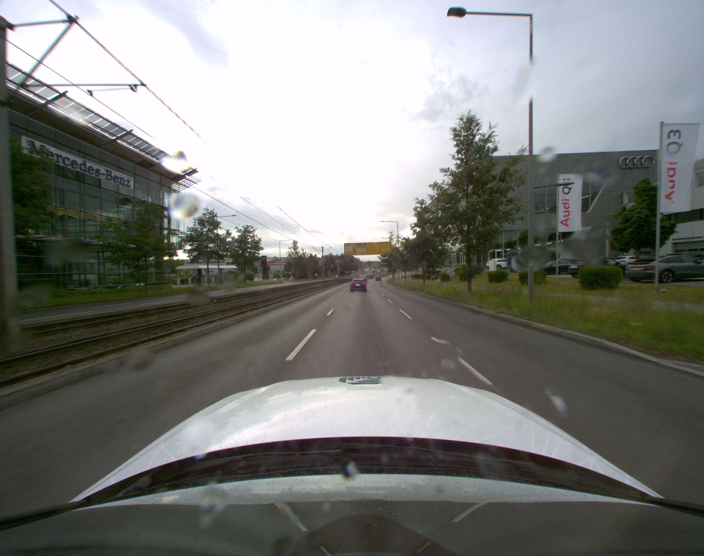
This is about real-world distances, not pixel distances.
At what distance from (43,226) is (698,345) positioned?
28380 mm

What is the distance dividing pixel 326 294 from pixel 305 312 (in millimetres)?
11127

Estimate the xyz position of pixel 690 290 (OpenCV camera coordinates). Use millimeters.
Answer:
(15405, 621, 12169)

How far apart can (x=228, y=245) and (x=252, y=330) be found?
34.9 meters

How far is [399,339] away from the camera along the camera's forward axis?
6.39m

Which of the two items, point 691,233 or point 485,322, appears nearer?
point 485,322

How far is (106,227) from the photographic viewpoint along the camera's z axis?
24621 mm

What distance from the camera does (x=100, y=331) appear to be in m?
8.29

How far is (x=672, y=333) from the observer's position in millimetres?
5490

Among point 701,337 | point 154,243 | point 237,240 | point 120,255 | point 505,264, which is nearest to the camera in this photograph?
point 701,337

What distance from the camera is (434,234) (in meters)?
16.8

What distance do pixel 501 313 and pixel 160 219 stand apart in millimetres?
31733

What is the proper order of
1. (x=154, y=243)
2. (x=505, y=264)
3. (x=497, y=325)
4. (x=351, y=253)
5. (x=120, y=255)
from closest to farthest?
(x=497, y=325) → (x=120, y=255) → (x=154, y=243) → (x=505, y=264) → (x=351, y=253)

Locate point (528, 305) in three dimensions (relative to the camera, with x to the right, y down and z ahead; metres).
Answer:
(6.30, 1.05, 9.68)

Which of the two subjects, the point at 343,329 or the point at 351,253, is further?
the point at 351,253

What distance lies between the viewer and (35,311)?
1697cm

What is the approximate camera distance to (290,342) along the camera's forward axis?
626cm

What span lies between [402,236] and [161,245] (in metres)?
26.0

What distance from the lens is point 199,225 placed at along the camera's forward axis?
3676 cm

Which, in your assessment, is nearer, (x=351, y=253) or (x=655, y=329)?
(x=655, y=329)

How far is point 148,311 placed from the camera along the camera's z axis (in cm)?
1295

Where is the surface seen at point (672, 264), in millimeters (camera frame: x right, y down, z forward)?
(18605, -694, 15525)

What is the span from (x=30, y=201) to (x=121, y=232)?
32.9ft
